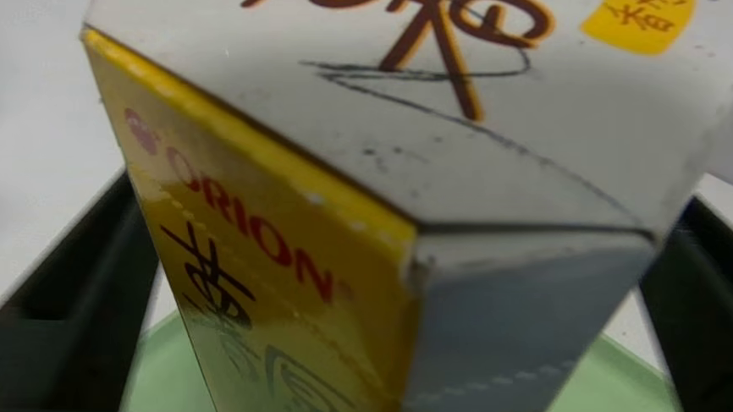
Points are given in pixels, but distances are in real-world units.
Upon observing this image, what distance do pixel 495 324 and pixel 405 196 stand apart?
0.051 feet

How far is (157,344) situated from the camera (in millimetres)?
258

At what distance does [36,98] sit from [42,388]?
379 millimetres

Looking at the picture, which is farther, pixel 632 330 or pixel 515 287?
pixel 632 330

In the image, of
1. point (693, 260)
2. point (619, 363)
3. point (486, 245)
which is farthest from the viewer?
point (619, 363)

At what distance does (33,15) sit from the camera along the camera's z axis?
17.56 inches

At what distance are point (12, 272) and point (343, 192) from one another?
299 mm

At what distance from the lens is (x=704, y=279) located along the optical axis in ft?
0.276

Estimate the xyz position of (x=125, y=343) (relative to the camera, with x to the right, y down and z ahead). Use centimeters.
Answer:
(-3.8, 2.2, 8.6)

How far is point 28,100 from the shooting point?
372 millimetres

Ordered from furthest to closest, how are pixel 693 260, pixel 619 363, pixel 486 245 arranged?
1. pixel 619 363
2. pixel 693 260
3. pixel 486 245

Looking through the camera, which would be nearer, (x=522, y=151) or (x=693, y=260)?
(x=522, y=151)

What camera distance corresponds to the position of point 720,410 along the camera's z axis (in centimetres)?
8.0

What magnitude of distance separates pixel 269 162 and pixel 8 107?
15.88 inches

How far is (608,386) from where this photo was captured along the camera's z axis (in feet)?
0.841

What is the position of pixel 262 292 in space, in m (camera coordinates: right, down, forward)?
(-0.013, 0.010, 0.066)

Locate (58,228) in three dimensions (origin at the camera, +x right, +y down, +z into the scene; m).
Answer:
(-0.173, 0.013, 0.300)

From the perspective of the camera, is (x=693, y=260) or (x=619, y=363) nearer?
(x=693, y=260)

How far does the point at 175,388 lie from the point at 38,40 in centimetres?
33.1

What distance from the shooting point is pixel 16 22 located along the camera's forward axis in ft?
1.439

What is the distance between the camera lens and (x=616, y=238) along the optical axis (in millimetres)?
44

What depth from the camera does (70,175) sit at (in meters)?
0.327
